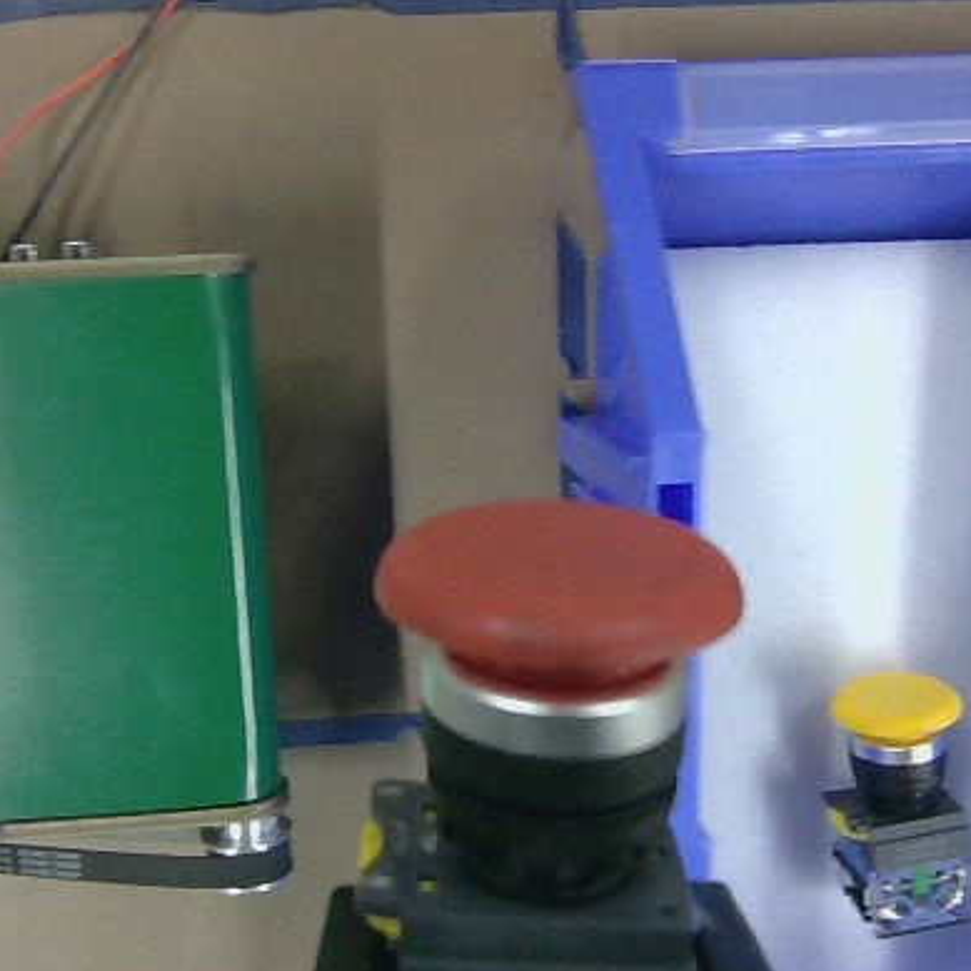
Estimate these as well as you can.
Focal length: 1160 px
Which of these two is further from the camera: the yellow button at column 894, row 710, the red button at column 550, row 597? Farther: the yellow button
